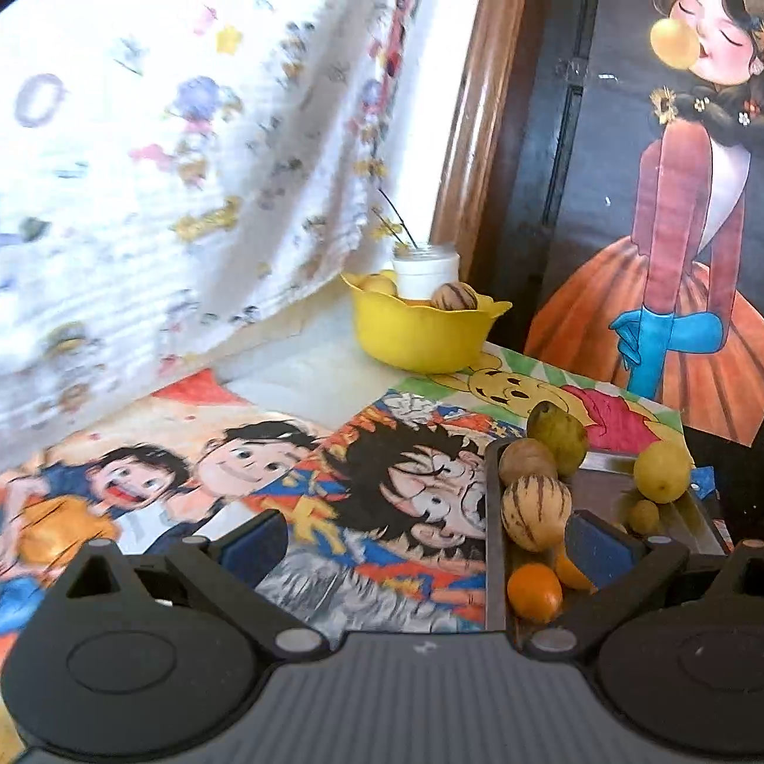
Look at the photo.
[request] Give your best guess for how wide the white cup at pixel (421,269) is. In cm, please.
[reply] approx. 7.7 cm
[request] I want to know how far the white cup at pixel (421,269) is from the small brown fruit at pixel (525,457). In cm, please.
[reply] approx. 26.9 cm
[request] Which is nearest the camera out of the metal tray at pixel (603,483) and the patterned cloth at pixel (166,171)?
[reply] the patterned cloth
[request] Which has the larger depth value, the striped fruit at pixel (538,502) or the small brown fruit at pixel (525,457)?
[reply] the small brown fruit
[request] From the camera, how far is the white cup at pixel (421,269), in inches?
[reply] approx. 19.2 in
